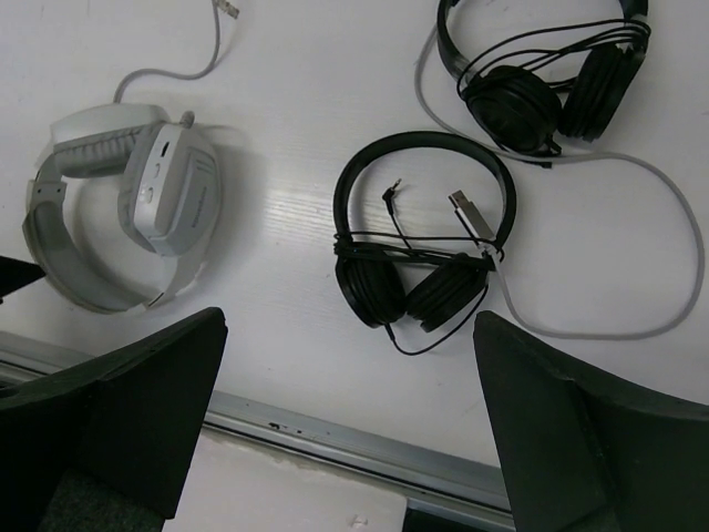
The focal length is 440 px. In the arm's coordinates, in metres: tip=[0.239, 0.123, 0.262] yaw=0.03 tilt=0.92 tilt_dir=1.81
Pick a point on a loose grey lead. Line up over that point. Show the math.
Loose grey lead: at (680, 315)
Going straight down, the gripper lands at: (422, 293)
Error right in the picture ≈ 0.198 m
Error up in the picture ≈ -0.018 m
Picture right, in the arm's axes = (cos(yaw), sin(yaw)) = (cos(0.03), sin(0.03)) = (1.000, 0.030)
Picture up, in the arm's axes = (-sin(yaw), cos(yaw)) = (-0.030, 1.000)
Move = error right × picture right + error up × picture up = 0.198 × (1.000, 0.030) + (-0.018) × (-0.030, 1.000) = (0.199, -0.012) m
Target = tip + move = (0.239, 0.123) + (0.199, -0.012) = (0.438, 0.111) m
Length of the move = √(0.199² + (-0.012)²) = 0.199 m
Lined up already (within 0.02 m)? 0.199 ≥ 0.02, so no
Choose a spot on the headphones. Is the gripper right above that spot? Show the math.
Headphones: at (166, 194)
Going straight down, the gripper lands at: (422, 293)
Error right in the picture ≈ -0.204 m
Error up in the picture ≈ 0.079 m
Picture right, in the arm's axes = (cos(yaw), sin(yaw)) = (cos(0.03), sin(0.03)) = (1.000, 0.030)
Picture up, in the arm's axes = (-sin(yaw), cos(yaw)) = (-0.030, 1.000)
Move = error right × picture right + error up × picture up = -0.204 × (1.000, 0.030) + 0.079 × (-0.030, 1.000) = (-0.206, 0.073) m
Target = tip + move = (0.239, 0.123) + (-0.206, 0.073) = (0.033, 0.196) m
Length of the move = √((-0.206)² + 0.073²) = 0.219 m
Lined up (within 0.02 m)? 0.219 ≥ 0.02, so no
